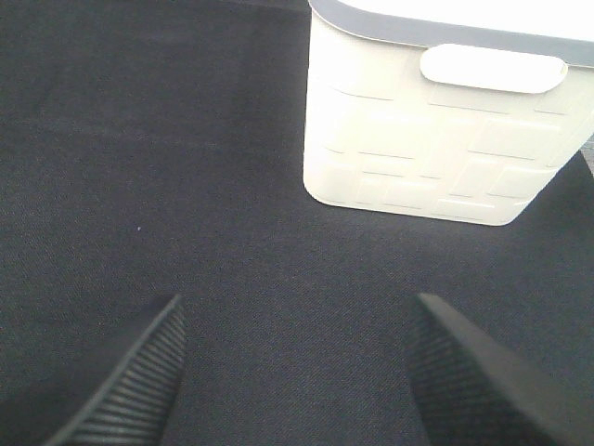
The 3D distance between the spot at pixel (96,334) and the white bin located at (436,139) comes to 296 mm.
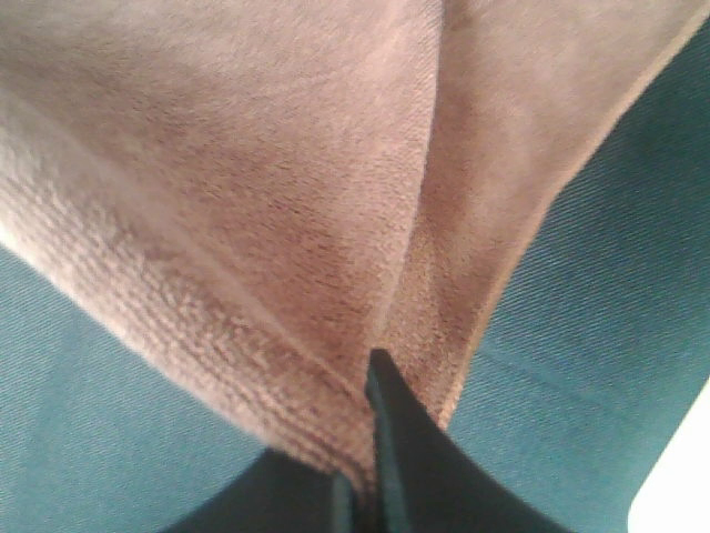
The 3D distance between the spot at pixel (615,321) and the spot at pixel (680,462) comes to 77 mm.
